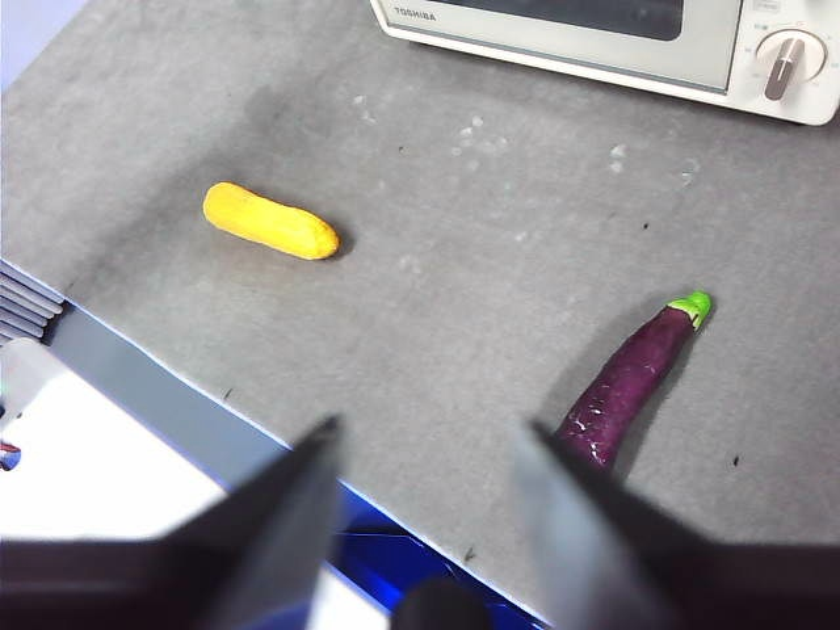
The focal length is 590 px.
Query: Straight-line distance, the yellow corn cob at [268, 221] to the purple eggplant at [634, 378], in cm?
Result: Estimated: 30.1 cm.
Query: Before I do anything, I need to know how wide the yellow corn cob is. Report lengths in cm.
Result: Best guess: 3.7 cm.
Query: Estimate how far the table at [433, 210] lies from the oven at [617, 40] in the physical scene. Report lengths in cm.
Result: I'd say 17.6 cm.
